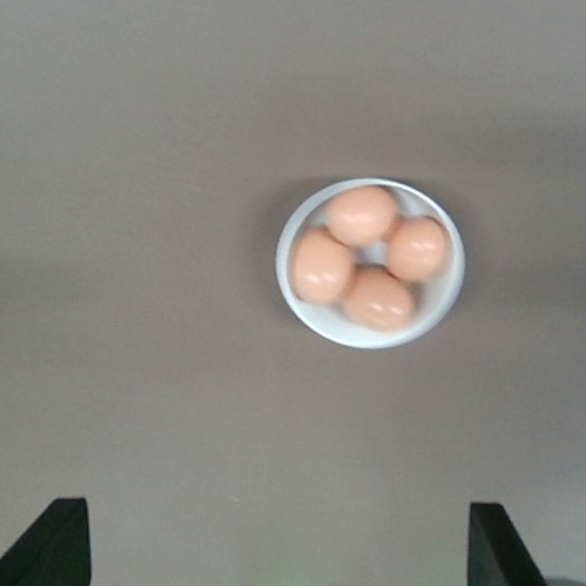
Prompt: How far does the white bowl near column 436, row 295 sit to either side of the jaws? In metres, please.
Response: Something like 0.087 metres right.

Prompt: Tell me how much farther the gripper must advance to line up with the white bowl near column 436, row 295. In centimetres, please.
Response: About 28.1 centimetres, forward only.

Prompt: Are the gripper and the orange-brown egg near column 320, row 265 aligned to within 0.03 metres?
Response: No

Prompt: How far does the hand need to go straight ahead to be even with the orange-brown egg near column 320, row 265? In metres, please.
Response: Looks like 0.263 metres.

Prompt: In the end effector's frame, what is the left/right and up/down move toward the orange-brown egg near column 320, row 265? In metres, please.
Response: The gripper should go 0.009 metres right and 0.039 metres up.

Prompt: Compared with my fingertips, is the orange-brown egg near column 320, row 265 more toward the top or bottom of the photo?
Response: The orange-brown egg near column 320, row 265 is nearer the top of the photo than the fingertips.

